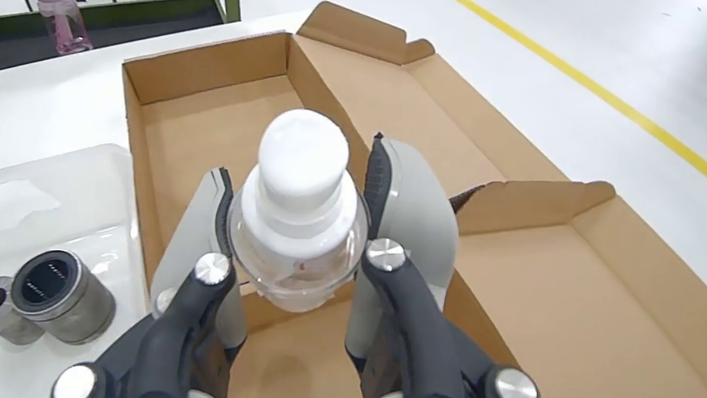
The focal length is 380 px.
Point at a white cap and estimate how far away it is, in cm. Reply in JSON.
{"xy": [299, 199], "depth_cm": 7.9}
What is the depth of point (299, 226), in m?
0.085
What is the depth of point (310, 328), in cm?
32.1
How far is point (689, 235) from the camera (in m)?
1.126
